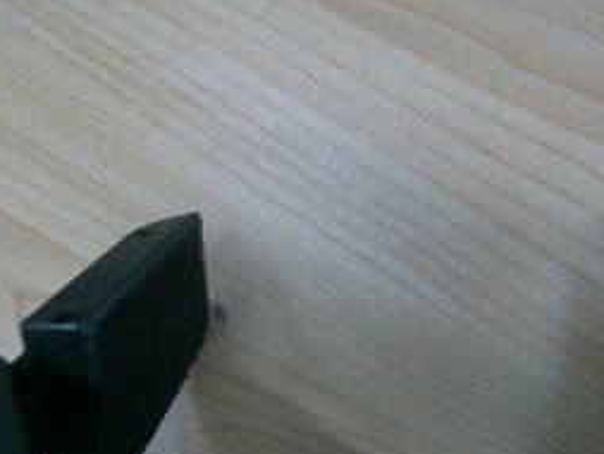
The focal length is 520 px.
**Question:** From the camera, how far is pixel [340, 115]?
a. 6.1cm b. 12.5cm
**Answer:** b.

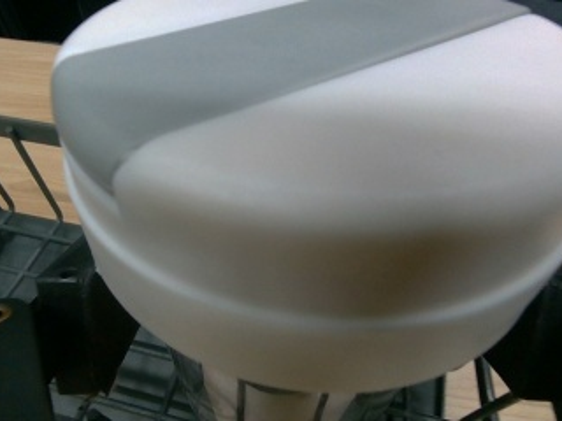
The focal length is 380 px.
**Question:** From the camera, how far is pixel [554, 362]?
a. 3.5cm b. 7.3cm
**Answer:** b.

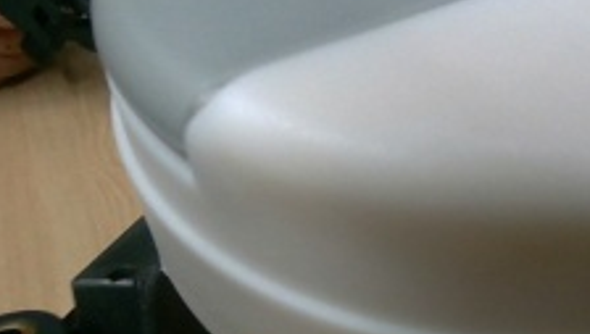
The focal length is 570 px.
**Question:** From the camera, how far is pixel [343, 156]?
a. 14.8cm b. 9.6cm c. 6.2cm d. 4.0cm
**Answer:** d.

